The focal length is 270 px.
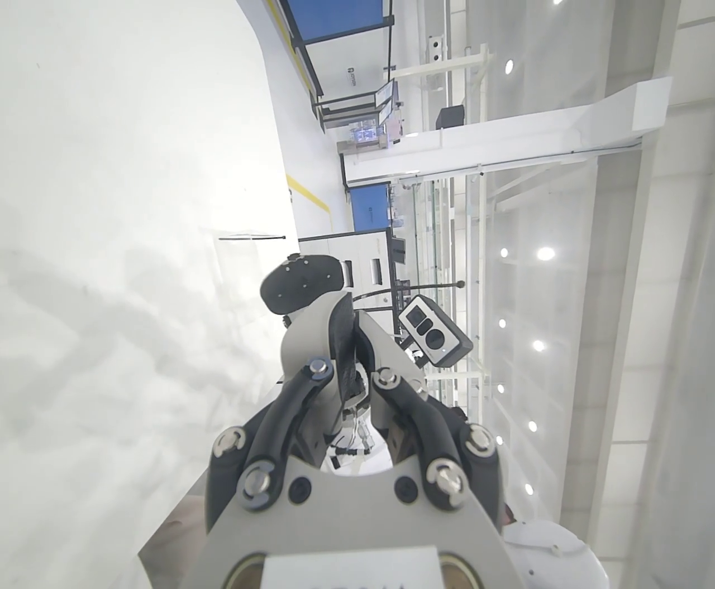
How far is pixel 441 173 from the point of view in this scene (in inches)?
143.08

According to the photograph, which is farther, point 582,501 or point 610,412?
point 582,501

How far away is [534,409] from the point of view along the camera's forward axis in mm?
3934

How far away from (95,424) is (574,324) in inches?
164.15

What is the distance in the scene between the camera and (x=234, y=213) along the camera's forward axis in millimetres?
323

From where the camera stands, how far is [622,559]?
2966mm

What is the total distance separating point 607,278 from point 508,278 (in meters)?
1.428

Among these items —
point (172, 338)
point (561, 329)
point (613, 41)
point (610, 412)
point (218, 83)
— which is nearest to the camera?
point (172, 338)

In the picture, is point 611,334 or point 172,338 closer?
point 172,338

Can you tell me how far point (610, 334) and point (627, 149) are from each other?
189.6 centimetres

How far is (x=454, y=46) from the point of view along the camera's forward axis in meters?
3.717

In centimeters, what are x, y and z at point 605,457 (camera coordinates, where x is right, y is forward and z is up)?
(303.6, 292.9, -174.8)

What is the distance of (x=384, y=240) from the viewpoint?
41.56 inches

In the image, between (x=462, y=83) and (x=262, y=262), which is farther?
(x=462, y=83)

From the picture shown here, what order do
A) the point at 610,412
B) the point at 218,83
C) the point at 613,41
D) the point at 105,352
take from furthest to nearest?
the point at 610,412 → the point at 613,41 → the point at 218,83 → the point at 105,352

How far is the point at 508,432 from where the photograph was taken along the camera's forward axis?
15.140 ft

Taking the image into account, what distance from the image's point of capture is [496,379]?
15.503 ft

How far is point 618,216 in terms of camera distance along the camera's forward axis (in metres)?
2.541

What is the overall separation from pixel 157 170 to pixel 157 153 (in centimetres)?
1.7

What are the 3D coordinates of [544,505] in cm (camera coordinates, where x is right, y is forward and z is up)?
(307.1, 394.8, -310.9)

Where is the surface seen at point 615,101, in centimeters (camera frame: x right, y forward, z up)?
(233.1, 211.3, 187.8)

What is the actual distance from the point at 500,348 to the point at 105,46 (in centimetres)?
524.0

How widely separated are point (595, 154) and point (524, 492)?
16.887ft
